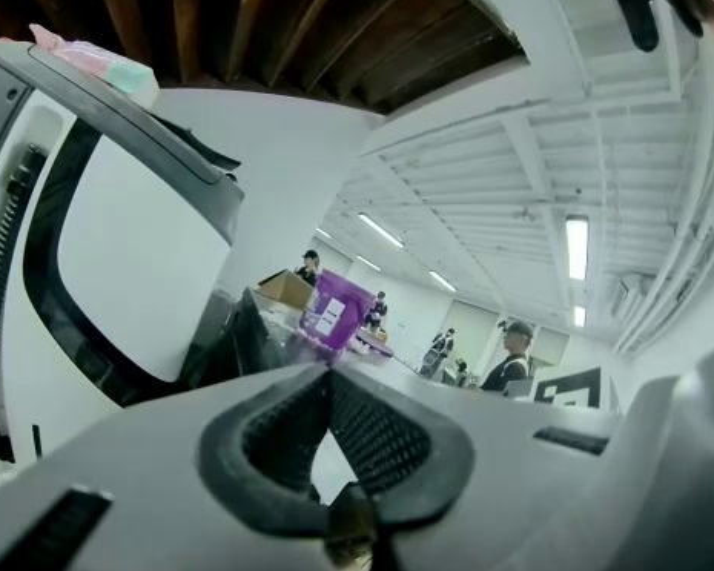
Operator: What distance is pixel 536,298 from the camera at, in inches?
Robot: The depth is 162.2 in.
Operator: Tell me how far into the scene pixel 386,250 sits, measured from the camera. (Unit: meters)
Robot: 4.832 m.
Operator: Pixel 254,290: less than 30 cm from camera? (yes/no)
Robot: no
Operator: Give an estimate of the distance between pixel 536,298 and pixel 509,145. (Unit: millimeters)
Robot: About 3725 mm, straight-line.
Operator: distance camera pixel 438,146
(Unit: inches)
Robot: Roughly 77.1 in from the viewpoint.
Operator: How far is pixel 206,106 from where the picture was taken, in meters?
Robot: 0.972 m or so.
